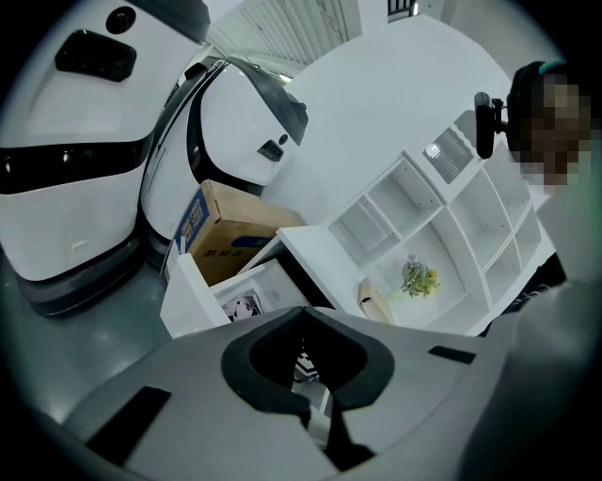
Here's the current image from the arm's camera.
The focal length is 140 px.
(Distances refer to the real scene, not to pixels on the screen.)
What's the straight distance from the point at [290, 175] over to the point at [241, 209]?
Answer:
69.0 cm
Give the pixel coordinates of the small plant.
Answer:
[419, 277]
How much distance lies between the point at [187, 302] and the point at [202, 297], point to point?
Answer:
3.1 cm
